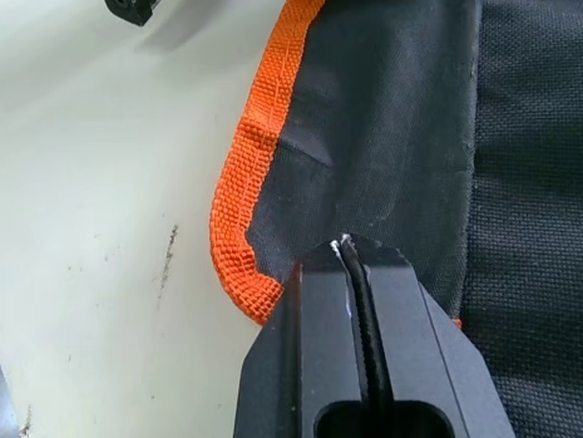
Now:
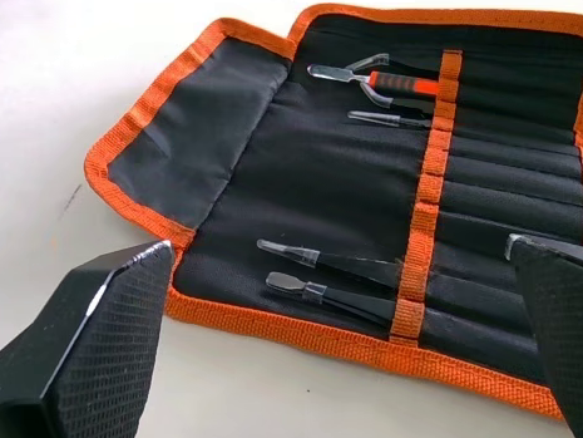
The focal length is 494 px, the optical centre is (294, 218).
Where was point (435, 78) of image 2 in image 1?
out of view
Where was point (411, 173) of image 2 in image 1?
out of view
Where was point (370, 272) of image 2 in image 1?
out of view
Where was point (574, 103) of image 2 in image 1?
out of view
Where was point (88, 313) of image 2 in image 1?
on the gripper
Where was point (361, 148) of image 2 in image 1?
out of view
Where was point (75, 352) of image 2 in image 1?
on the gripper
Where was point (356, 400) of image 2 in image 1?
out of view
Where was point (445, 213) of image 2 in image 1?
out of view
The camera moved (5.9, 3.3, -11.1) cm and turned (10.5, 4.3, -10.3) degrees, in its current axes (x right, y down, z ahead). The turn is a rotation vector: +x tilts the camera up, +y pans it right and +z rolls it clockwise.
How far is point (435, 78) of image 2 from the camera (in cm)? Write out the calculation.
Match in image 1: out of view, so can't triangulate
Estimated depth ≈ 25.5 cm
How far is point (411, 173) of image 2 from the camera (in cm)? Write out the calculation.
Match in image 1: out of view, so can't triangulate
Estimated depth ≈ 20.8 cm
